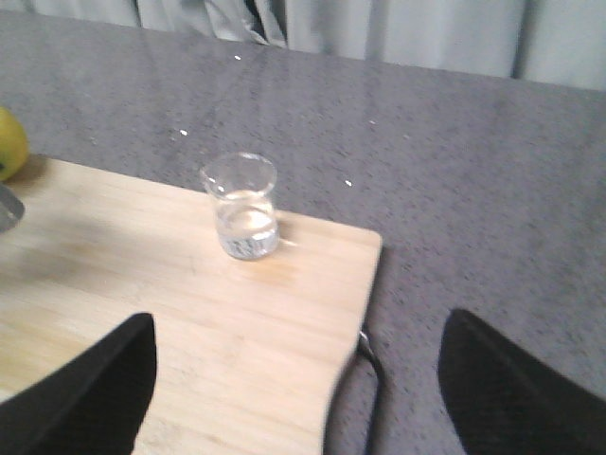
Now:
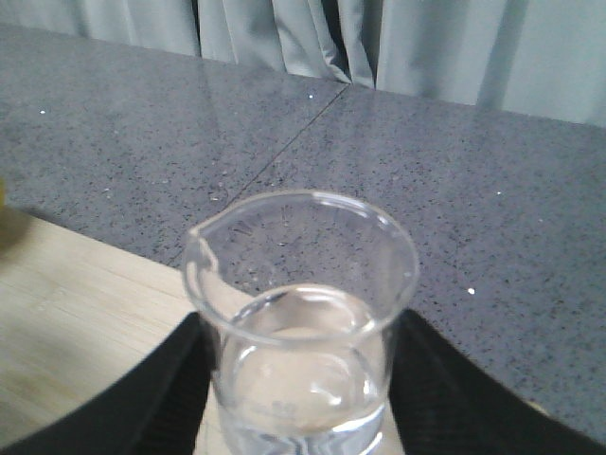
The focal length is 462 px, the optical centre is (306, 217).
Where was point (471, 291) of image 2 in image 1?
[348, 183]
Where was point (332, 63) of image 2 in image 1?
[252, 29]
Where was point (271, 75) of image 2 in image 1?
[203, 40]
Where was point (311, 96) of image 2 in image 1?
[237, 57]
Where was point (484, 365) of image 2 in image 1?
[353, 221]
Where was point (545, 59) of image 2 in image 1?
[410, 21]
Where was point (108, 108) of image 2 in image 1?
[73, 76]
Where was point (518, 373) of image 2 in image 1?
[371, 222]
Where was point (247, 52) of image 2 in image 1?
[181, 22]
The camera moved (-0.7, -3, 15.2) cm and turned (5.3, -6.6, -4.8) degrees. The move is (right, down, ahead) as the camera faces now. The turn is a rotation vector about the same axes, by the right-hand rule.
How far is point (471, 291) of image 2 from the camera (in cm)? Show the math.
Match in image 1: (348, 183)
Lens distortion: small
Corrected for the turn = (348, 183) rotated by (-5.3, 6.6, 4.8) degrees = (403, 232)
Parallax in x = 403 − 471 = -68 px
Pixels from centre = 403 − 306 = 97 px
Depth = (focal length × move right − pixels from centre × move ahead) / parallax = (462 × (-0.7) − 97 × 15.2) / (-68) = (-323.4 − 1474.4) / (-68) = -1797.8 / (-68) = 26.4 cm
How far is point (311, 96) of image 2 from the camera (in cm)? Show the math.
Match in image 1: (237, 57)
Lens distortion: small
Corrected for the turn = (237, 57) rotated by (-5.3, 6.6, 4.8) degrees = (303, 102)
Parallax in x = 303 − 311 = -8 px, too small to triangulate
Estimated depth ≈ 49.1 cm
